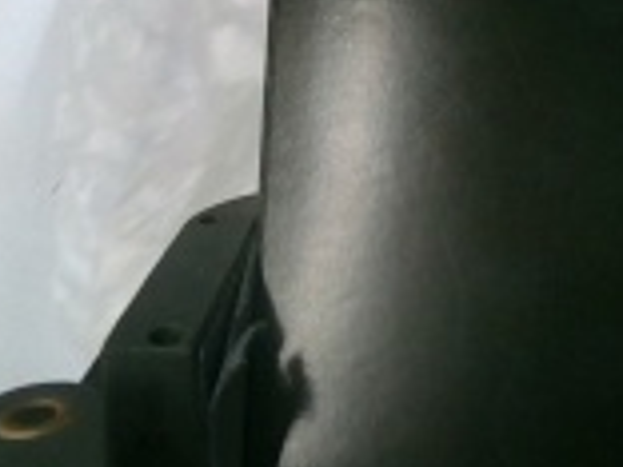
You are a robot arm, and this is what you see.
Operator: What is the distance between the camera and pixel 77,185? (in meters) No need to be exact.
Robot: 0.29 m.
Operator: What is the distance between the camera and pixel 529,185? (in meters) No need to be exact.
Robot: 0.09 m.
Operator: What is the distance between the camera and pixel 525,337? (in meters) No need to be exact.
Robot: 0.08 m.
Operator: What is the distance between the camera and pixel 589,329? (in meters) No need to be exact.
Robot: 0.08 m.
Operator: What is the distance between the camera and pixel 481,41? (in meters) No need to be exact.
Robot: 0.10 m.
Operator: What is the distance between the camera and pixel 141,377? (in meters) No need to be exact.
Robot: 0.07 m.
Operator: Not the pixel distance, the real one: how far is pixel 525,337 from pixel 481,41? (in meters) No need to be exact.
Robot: 0.03 m.
